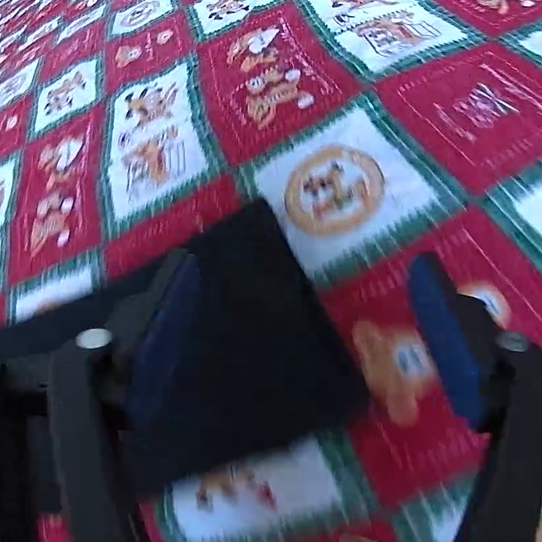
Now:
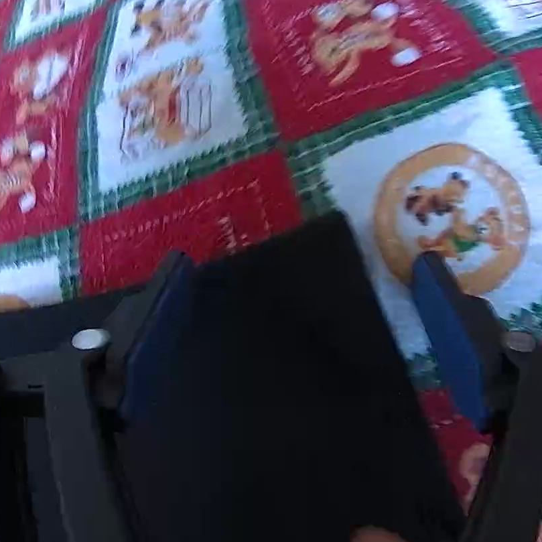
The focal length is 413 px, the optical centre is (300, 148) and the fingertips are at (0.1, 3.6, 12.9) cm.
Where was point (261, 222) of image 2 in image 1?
[218, 213]
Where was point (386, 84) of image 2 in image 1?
[292, 120]
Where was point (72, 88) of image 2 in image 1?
[87, 159]
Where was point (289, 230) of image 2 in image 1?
[233, 212]
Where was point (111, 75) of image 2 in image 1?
[115, 147]
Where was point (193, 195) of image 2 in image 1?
[177, 210]
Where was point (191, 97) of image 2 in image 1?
[171, 152]
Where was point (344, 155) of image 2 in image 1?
[266, 167]
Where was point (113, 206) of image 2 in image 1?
[126, 228]
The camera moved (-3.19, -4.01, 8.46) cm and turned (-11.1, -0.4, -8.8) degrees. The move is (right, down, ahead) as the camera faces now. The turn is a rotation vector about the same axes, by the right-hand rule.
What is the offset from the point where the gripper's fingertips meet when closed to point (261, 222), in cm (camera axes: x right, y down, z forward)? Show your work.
Match in image 1: (218, 213)
Lens distortion: small
With the camera's turn undone = (218, 213) rotated by (11.1, 0.4, 8.8) degrees = (219, 120)
Parallax in y = 120 - 222 = -102 px
Pixels from centre = 120 - 148 = -28 px
Depth = (focal length × move down - pixels from centre × move ahead) / parallax = (413 × (-4.01) - (-28) × 8.46) / (-102) = (-1656.13 - (-236.88)) / (-102) = -1419.25 / (-102) = 13.9 cm
Right of the camera = (x - centre x) × depth / focal length = (261 - 300) × 13.9 / 413 = -1.3 cm
Down from the camera = (y - centre y) × depth / focal length = (222 - 148) × 13.9 / 413 = 2.5 cm
Offset = (right, down, depth) - fingertips = (-1.3, 2.5, 13.9) - (0.1, 3.6, 12.9) = (-1.4, -1.1, 1.0) cm
Would closing now pinch that exact spot? maybe
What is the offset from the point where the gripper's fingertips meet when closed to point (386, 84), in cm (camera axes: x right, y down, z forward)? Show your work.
Match in image 1: (292, 120)
Lens distortion: small
With the camera's turn undone = (292, 120) rotated by (11.1, 0.4, 8.8) degrees = (305, 37)
Parallax in x = 305 - 386 = -81 px
Pixels from centre = 305 - 300 = 5 px
Depth = (focal length × move right - pixels from centre × move ahead) / parallax = (413 × (-3.19) - 5 × 8.46) / (-81) = (-1317.47 - 42.3) / (-81) = -1359.77 / (-81) = 16.8 cm
Right of the camera = (x - centre x) × depth / focal length = (386 - 300) × 16.8 / 413 = 3.5 cm
Down from the camera = (y - centre y) × depth / focal length = (84 - 148) × 16.8 / 413 = -2.6 cm
Offset = (right, down, depth) - fingertips = (3.5, -2.6, 16.8) - (0.1, 3.6, 12.9) = (3.4, -6.2, 3.9) cm
Would closing now pinch that exact spot? no
